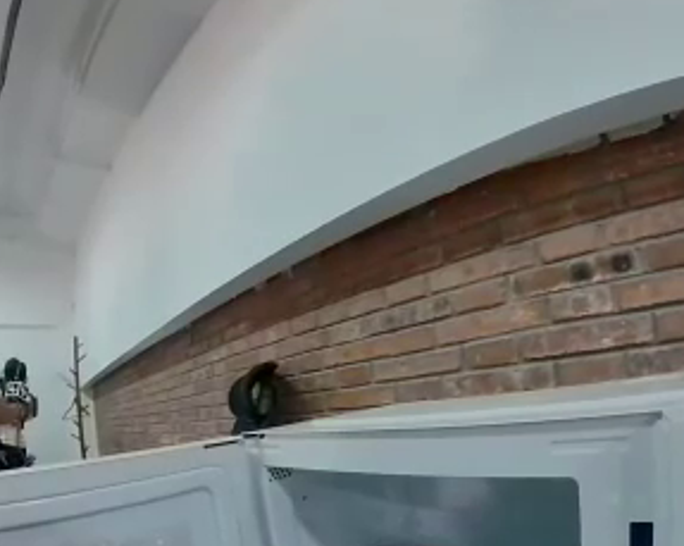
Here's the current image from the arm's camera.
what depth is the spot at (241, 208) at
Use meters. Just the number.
1.15
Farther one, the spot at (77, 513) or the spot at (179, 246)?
spot at (179, 246)
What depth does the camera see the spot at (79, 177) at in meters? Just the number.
3.08
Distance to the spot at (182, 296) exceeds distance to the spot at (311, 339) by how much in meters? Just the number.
0.38
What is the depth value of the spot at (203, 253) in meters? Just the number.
1.30
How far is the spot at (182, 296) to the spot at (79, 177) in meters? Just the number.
2.65
